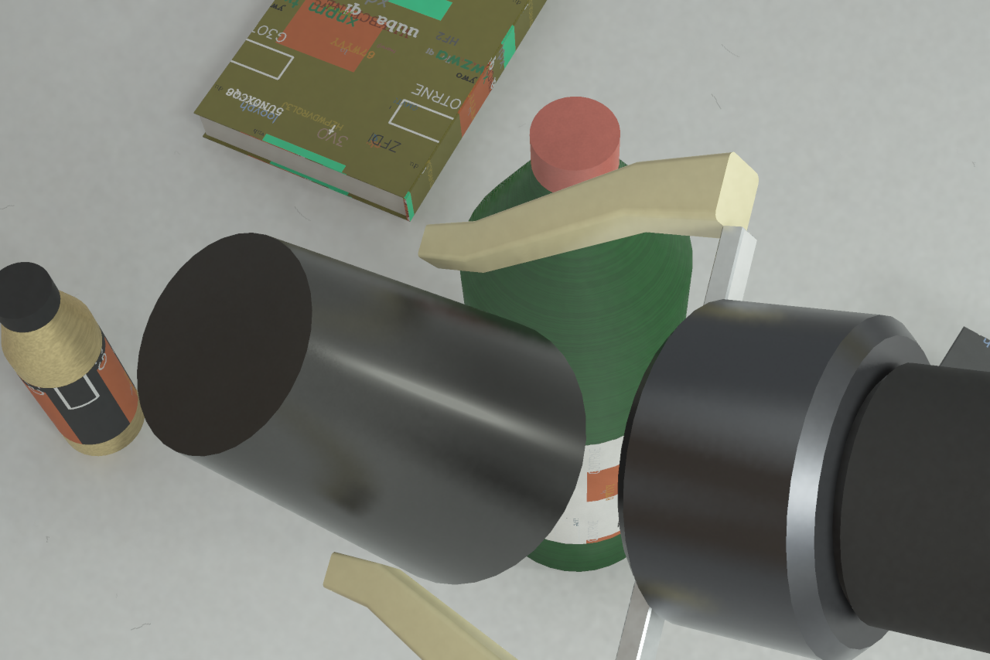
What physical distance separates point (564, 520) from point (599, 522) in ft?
0.055

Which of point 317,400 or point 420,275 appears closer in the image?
point 317,400

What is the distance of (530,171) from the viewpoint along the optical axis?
51.4 cm

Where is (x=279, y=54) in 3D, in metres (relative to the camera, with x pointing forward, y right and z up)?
(0.883, -0.127, 0.162)

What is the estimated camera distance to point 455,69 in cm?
87.1

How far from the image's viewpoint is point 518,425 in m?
0.408

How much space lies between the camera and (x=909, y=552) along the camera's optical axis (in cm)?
28.8

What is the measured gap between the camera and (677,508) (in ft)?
1.010

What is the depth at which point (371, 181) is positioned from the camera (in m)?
0.837

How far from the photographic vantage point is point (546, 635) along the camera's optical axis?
2.408ft

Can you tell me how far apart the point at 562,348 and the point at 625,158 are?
0.344m

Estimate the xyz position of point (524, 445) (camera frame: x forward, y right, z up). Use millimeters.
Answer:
(410, 8, -32)

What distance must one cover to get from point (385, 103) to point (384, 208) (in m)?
0.061

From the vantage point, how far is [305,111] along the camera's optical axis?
86.2 cm

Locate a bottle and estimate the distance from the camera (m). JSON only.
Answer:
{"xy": [66, 362], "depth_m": 0.707}

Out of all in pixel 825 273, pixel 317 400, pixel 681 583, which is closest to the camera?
pixel 681 583

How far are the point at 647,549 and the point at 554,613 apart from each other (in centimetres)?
43.4

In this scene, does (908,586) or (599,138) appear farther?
(599,138)
